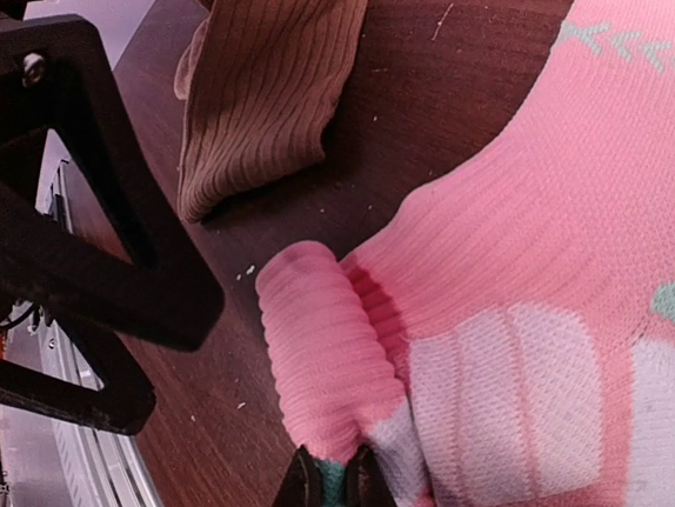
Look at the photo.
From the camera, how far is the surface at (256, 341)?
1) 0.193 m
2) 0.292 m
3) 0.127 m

3

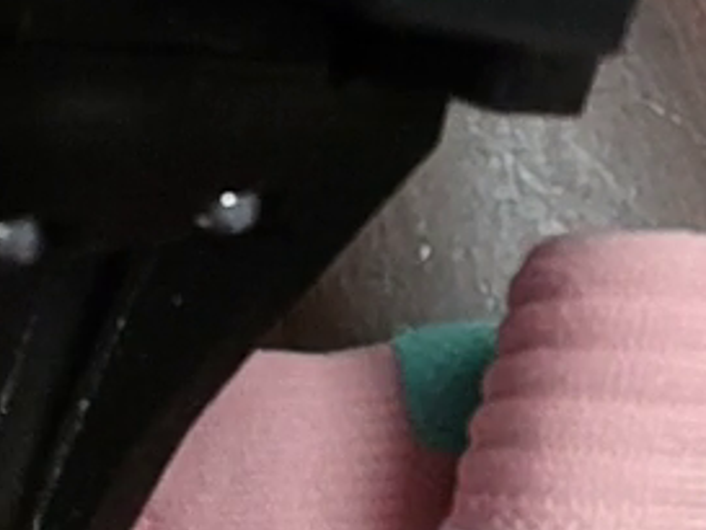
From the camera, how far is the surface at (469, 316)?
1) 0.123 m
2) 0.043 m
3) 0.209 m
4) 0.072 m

1

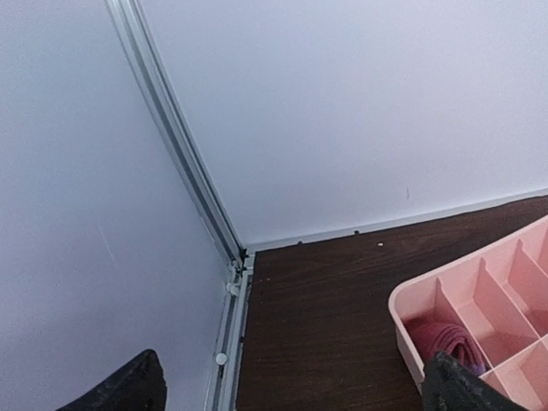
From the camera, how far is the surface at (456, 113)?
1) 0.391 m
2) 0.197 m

1

